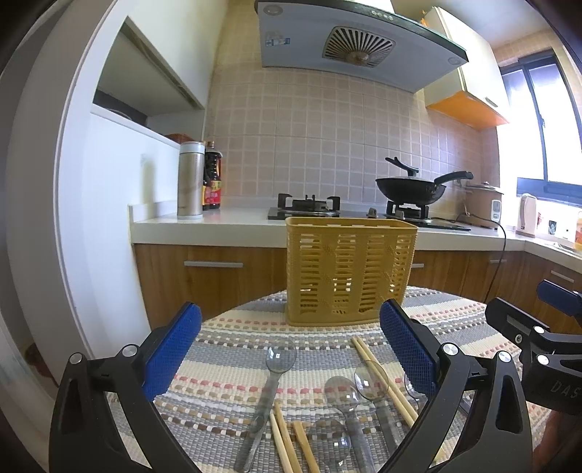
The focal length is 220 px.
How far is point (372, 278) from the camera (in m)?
0.28
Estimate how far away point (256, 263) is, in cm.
49.2
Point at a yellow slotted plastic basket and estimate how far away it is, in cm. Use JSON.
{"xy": [349, 269], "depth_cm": 27.8}
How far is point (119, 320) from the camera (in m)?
0.37
